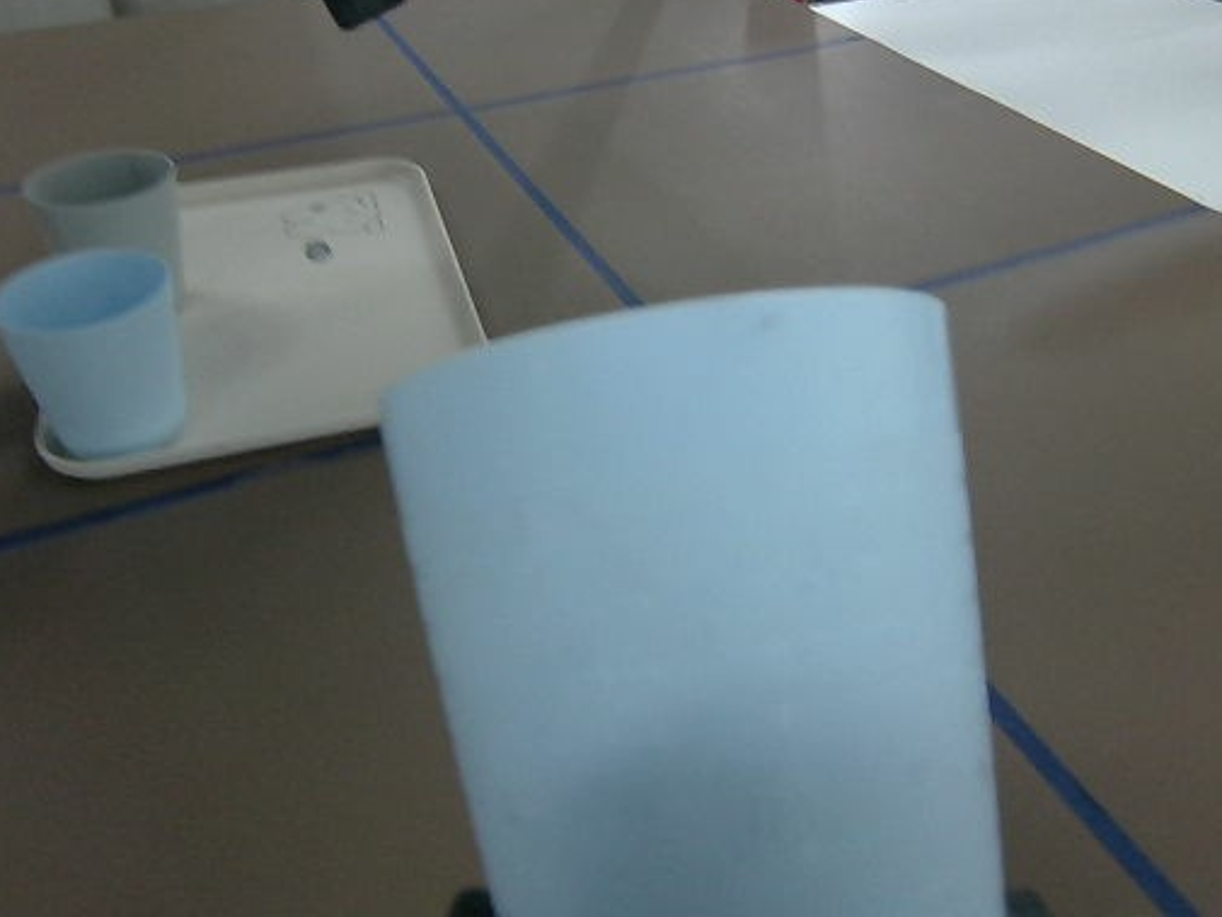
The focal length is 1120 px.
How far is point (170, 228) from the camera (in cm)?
62.8
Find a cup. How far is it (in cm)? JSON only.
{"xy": [102, 293], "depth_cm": 54.0}
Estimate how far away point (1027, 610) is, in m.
0.456
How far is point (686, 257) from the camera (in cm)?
70.5
